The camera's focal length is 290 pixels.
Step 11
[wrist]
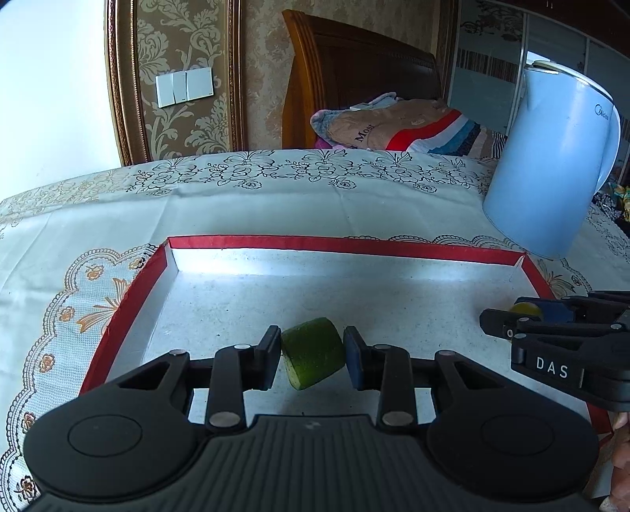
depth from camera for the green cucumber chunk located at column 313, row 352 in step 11 ~5.4 inches
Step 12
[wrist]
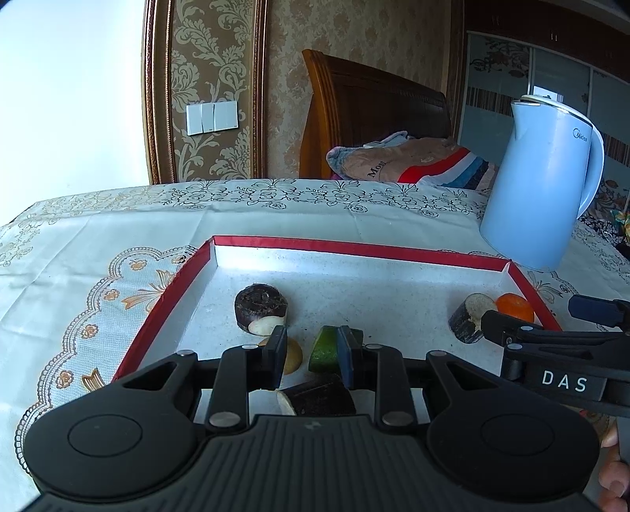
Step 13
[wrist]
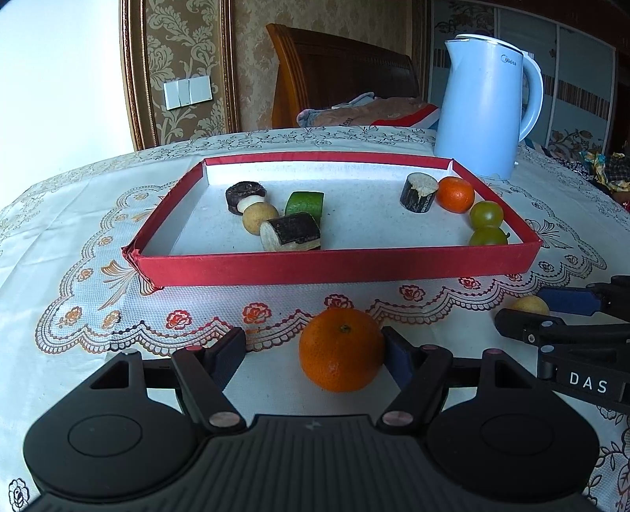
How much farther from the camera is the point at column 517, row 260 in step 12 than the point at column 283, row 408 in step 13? 8.1 inches
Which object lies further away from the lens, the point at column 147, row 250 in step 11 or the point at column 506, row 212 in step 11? The point at column 506, row 212 in step 11
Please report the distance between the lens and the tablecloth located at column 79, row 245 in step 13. ~9.8 inches
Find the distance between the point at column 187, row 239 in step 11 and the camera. ~8.5 inches
